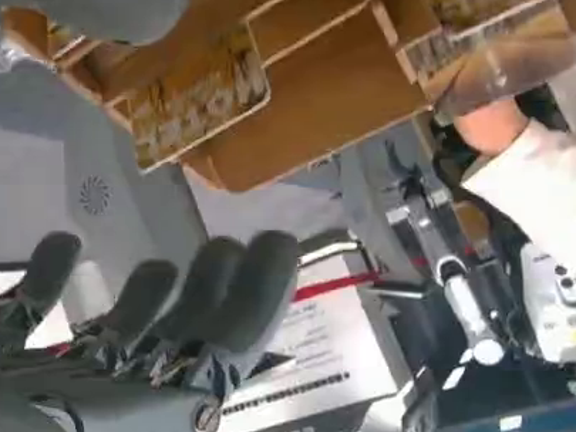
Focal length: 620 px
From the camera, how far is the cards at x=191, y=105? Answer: The depth is 219 millimetres.
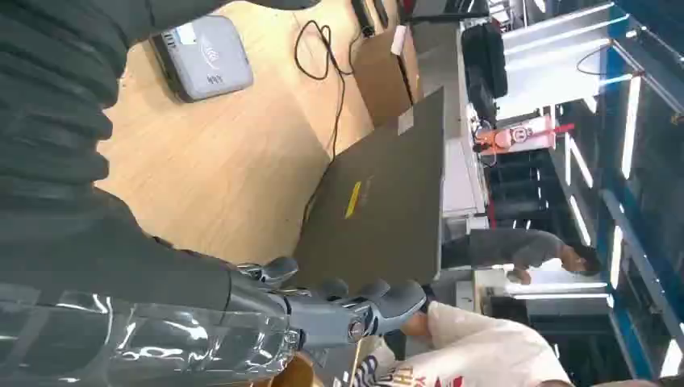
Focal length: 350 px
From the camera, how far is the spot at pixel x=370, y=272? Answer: The depth is 363 millimetres.
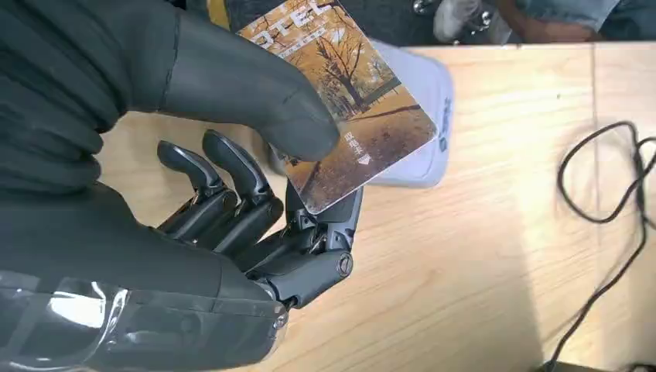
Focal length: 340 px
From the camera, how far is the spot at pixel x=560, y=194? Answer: The depth is 334 millimetres.
